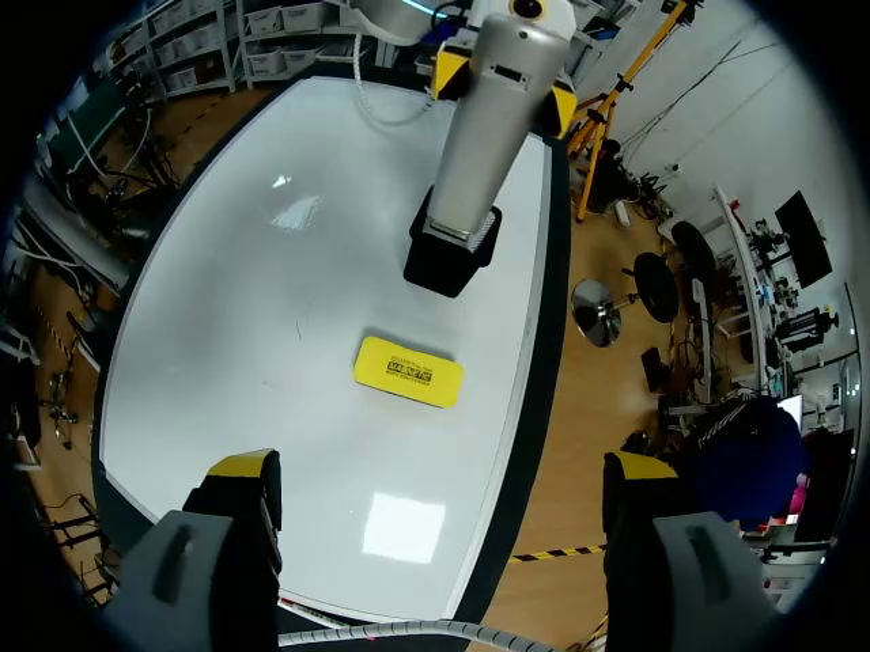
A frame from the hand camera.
the yellow eraser width estimate ... 48 mm.
the yellow eraser maximum length ... 107 mm.
